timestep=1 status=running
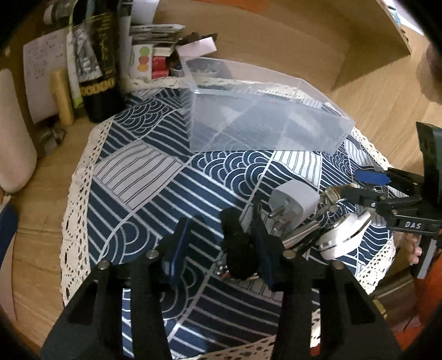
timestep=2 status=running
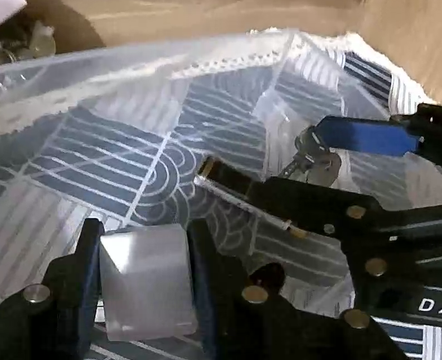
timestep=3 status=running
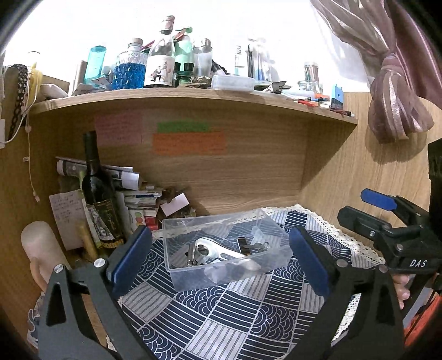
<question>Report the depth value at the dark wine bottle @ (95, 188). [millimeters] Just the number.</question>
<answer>256</answer>
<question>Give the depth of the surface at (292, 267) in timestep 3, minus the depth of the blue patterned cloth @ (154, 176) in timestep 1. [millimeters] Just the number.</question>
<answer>180</answer>
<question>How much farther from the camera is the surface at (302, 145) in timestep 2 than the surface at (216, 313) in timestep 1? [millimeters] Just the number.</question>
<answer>97</answer>
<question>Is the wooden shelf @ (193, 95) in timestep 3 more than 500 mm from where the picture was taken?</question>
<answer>No.</answer>
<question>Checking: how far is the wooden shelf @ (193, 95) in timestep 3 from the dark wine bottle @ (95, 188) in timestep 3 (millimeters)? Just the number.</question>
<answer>243</answer>
